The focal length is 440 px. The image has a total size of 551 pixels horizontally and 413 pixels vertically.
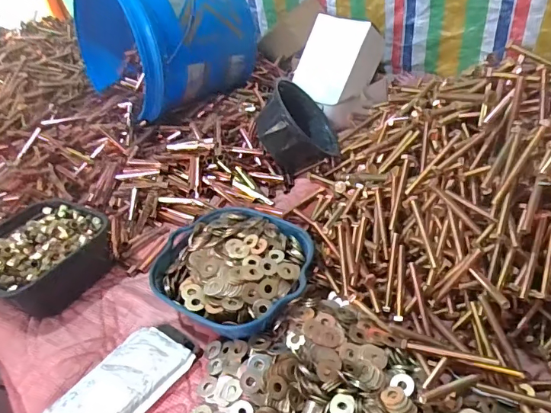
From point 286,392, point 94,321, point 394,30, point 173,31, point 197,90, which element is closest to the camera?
point 286,392

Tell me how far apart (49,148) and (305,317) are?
0.609 meters

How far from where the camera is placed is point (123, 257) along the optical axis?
0.680 meters

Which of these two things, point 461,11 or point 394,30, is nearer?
point 461,11

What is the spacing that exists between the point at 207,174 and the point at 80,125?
0.335 metres

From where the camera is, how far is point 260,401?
466mm

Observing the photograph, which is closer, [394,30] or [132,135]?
[132,135]

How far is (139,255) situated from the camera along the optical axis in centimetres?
69.0

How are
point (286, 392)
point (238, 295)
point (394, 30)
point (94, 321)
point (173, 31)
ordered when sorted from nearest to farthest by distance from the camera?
point (286, 392) → point (238, 295) → point (94, 321) → point (173, 31) → point (394, 30)

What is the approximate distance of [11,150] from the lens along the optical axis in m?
0.915

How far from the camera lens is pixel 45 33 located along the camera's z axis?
1147mm

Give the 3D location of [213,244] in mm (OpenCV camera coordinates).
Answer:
(-82, 52, 592)

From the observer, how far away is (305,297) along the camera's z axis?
0.581 metres

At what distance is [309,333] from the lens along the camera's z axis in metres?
0.502

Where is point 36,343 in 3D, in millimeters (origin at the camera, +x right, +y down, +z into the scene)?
(-306, 177, 574)

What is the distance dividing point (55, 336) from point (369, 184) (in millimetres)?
469

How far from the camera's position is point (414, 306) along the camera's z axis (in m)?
0.538

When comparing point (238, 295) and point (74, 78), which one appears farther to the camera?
point (74, 78)

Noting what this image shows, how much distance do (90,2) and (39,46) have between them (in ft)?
1.166

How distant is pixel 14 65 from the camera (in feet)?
3.771

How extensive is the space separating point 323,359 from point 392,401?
86 millimetres

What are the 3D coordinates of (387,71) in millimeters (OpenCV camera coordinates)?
(284, -340, 1110)

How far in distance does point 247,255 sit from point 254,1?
87.2cm
